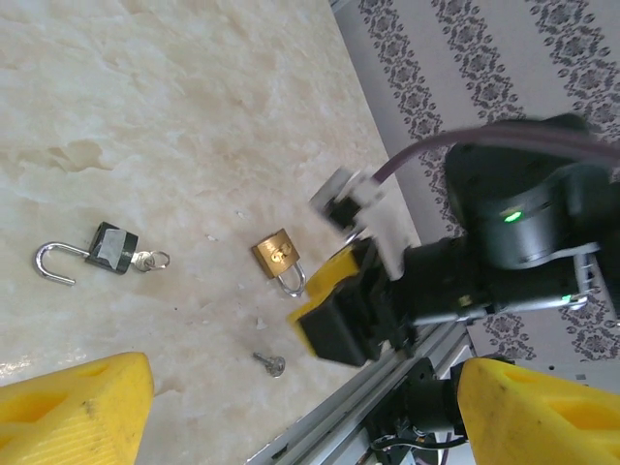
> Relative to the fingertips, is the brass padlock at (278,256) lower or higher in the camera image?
higher
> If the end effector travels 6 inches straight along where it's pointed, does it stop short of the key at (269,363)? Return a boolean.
true
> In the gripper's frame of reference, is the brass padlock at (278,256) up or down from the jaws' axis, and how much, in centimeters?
12.6 centimeters down
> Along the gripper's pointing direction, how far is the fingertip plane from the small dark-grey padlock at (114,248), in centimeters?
17.7 centimeters
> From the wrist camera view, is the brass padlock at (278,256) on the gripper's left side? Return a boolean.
true
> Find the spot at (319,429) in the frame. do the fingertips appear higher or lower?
higher
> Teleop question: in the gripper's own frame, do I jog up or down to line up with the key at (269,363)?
down
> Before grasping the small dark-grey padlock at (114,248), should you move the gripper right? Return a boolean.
false
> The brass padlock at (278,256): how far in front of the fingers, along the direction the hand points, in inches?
11.3 inches
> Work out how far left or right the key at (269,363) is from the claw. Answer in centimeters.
3.5 centimeters left
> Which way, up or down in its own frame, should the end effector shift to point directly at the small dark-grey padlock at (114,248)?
down
